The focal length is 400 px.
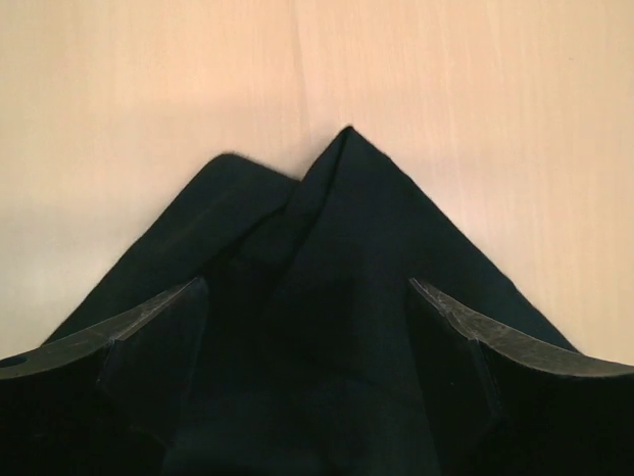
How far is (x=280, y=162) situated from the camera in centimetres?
18.3

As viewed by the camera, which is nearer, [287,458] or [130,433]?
[130,433]

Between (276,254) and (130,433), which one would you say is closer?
(130,433)

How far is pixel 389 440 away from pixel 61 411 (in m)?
0.146

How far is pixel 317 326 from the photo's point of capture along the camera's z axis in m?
0.175

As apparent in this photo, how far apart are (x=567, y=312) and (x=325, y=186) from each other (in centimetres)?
14.3

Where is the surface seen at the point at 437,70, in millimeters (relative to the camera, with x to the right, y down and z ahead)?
(60, -83, 197)

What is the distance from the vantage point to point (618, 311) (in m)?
0.208

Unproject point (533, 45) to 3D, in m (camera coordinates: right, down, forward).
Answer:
(0.113, -0.101, 0.207)

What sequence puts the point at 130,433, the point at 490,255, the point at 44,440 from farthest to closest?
the point at 490,255 > the point at 130,433 > the point at 44,440

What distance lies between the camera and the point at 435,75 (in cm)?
19.7

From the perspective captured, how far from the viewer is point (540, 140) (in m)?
0.206

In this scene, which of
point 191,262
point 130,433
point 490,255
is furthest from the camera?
point 490,255

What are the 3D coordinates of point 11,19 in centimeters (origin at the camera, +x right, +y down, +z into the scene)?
(-12.6, -9.0, 16.6)

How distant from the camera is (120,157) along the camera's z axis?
0.563ft

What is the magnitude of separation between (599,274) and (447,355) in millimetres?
155

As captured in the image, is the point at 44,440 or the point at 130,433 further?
the point at 130,433

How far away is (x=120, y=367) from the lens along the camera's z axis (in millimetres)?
90

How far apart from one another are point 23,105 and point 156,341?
127mm

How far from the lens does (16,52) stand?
0.166 metres

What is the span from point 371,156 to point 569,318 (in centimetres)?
13.4

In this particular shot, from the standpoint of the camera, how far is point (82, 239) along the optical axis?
168mm

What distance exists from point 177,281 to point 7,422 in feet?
0.350
